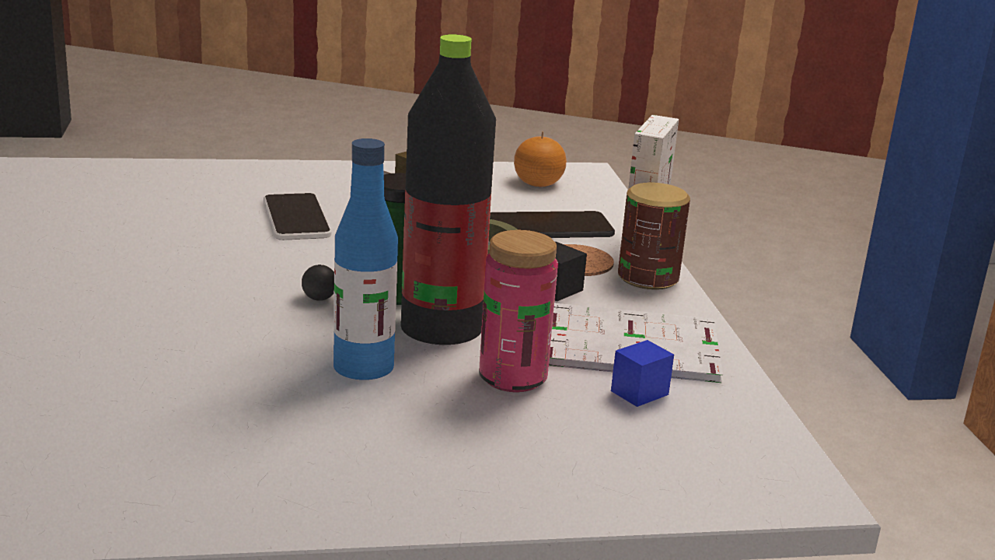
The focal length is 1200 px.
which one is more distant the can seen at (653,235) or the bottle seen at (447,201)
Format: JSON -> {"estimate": "can"}
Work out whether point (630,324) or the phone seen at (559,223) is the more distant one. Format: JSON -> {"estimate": "phone seen at (559,223)"}
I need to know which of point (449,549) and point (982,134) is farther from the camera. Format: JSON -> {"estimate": "point (982,134)"}
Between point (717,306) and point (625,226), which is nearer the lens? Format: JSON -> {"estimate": "point (625,226)"}
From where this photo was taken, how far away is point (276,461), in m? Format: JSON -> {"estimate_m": 1.03}
